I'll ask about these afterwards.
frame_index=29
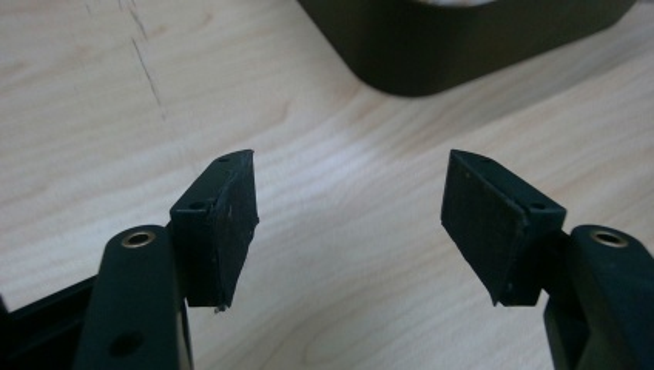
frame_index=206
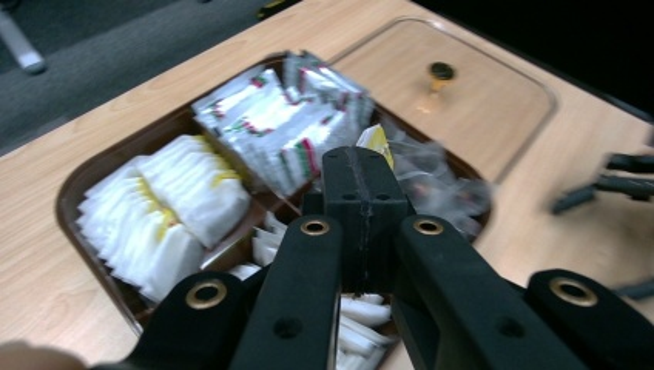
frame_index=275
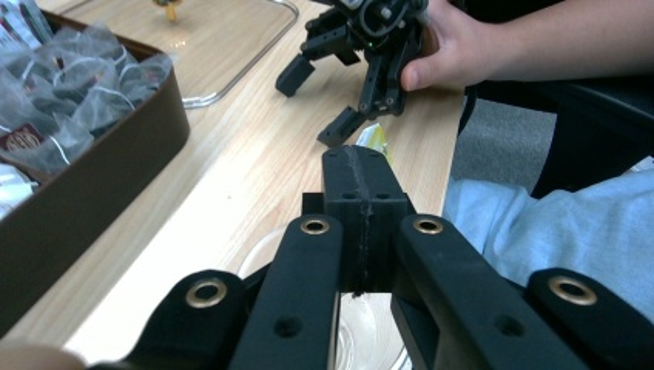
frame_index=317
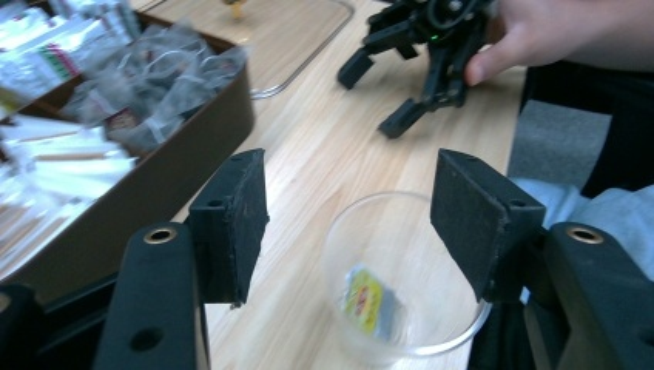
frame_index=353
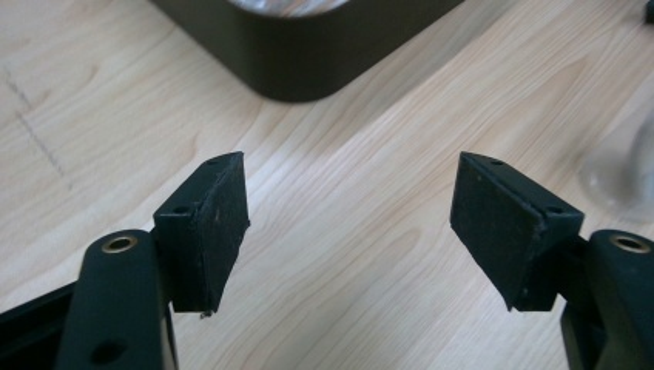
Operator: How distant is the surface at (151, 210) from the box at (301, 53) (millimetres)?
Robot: Roughly 117 mm
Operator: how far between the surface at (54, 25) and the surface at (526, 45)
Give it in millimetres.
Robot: Roughly 352 mm
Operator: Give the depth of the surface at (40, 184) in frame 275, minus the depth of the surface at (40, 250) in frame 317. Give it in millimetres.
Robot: 31 mm
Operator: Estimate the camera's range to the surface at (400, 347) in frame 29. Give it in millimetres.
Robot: Roughly 143 mm
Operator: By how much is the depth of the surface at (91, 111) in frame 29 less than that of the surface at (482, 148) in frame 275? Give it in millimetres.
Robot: 1037 mm
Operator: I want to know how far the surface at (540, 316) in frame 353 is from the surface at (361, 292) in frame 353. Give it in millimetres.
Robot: Roughly 87 mm
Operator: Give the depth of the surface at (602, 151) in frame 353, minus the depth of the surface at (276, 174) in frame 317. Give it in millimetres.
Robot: -75 mm
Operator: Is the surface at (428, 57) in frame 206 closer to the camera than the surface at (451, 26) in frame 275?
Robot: No
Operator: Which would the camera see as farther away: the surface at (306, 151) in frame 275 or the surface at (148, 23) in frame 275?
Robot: The surface at (148, 23) in frame 275
